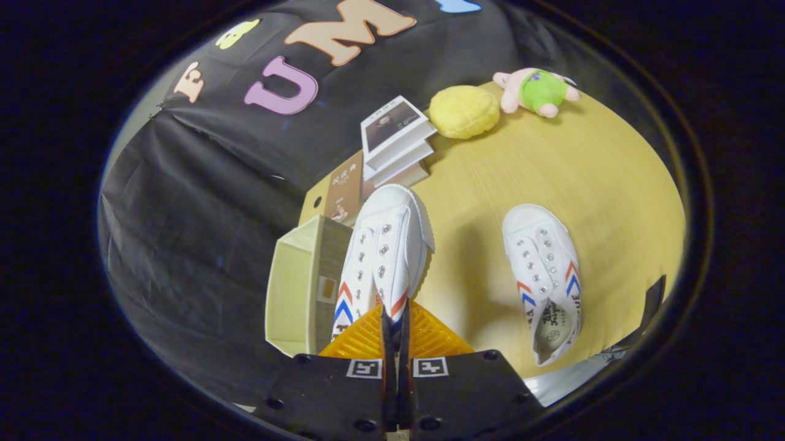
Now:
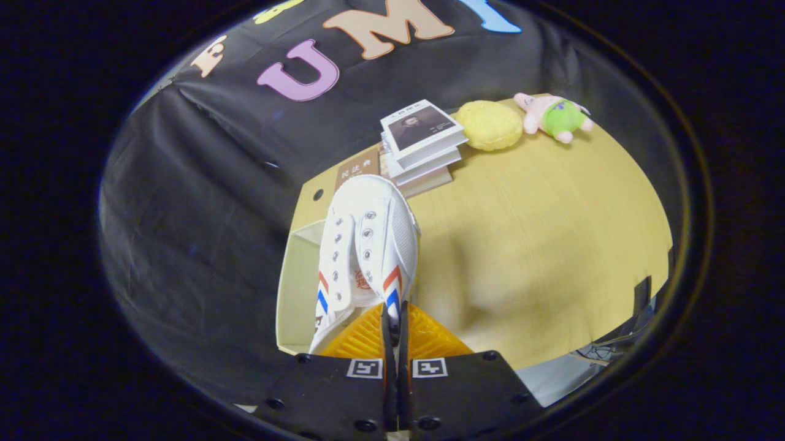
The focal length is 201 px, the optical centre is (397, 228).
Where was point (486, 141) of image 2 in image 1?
[457, 129]
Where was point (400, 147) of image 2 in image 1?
[370, 148]
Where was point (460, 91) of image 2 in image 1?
[440, 80]
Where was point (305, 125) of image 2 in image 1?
[298, 136]
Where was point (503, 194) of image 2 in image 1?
[481, 185]
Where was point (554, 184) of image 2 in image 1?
[541, 166]
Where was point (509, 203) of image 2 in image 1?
[487, 194]
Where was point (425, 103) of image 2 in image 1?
[400, 99]
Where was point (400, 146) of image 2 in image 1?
[370, 147]
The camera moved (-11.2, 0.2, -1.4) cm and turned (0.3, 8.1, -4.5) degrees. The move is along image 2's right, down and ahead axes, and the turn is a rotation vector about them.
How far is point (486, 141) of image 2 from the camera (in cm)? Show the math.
Match in image 1: (457, 129)
Lens distortion: too large to triangulate
Depth ≈ 39.2 cm
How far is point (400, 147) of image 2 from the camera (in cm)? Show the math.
Match in image 1: (370, 148)
Lens distortion: too large to triangulate
Depth ≈ 43.3 cm
